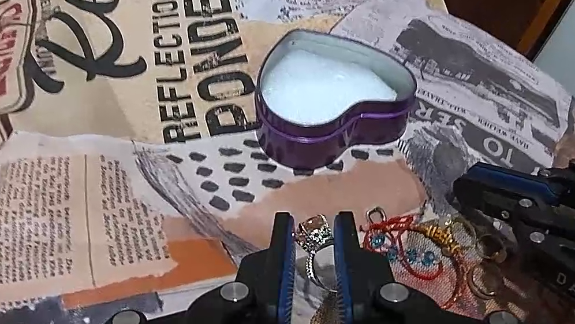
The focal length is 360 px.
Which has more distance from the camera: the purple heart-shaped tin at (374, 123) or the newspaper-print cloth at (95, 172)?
the purple heart-shaped tin

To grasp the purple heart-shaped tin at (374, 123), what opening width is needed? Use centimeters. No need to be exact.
9cm

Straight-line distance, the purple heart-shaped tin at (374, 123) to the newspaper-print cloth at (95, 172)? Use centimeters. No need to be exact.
16cm

